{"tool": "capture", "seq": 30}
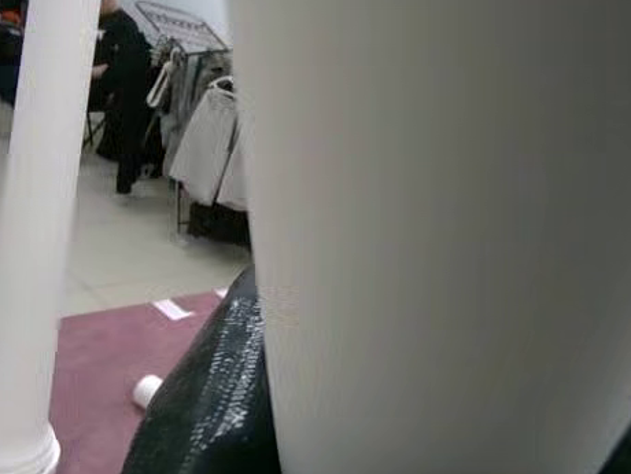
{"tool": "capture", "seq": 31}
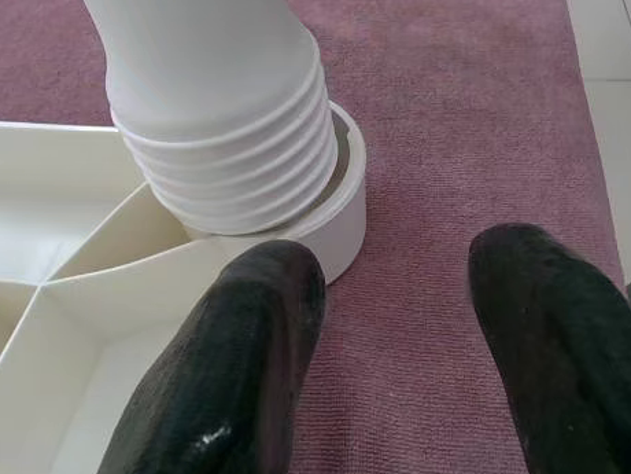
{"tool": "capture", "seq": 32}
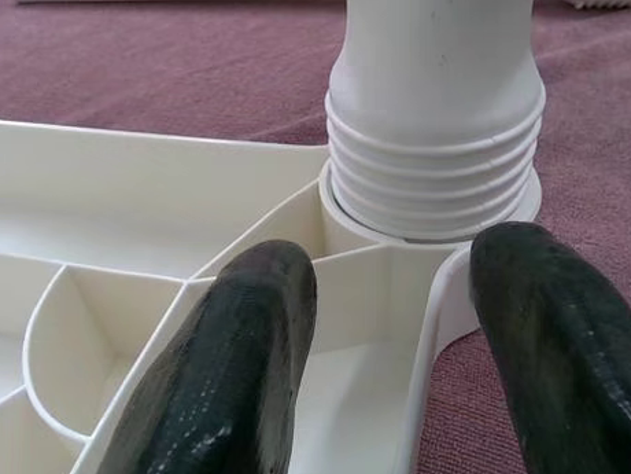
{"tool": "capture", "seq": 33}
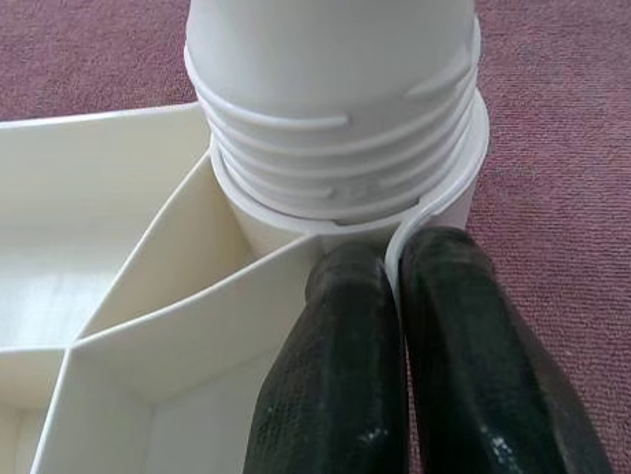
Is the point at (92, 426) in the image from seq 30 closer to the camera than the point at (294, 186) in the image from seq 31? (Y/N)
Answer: N
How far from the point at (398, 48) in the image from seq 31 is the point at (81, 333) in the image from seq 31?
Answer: Around 7.4 inches
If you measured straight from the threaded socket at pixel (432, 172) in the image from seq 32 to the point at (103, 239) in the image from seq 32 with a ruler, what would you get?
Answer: Around 5.4 inches
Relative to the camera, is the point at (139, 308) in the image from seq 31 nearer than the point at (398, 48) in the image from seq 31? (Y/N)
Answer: Y
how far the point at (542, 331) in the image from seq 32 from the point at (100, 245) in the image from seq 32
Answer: Around 6.9 inches
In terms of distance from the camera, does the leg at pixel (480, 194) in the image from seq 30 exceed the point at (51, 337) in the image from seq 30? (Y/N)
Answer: N
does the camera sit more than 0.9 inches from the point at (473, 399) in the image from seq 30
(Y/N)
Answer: Y
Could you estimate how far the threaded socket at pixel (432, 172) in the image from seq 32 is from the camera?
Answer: Around 5.0 inches
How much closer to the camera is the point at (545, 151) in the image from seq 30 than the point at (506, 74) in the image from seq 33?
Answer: 6.5 inches
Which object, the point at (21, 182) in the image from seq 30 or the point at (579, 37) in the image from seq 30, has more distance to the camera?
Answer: The point at (21, 182) in the image from seq 30
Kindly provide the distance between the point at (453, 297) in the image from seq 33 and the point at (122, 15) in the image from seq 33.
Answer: Around 10.2 inches
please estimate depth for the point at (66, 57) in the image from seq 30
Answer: Around 12.5 inches
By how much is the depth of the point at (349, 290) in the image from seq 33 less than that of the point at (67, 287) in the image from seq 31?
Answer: 3.5 inches
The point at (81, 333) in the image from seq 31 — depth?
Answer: Around 6.9 inches
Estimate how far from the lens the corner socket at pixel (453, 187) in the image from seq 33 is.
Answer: Around 3.7 inches
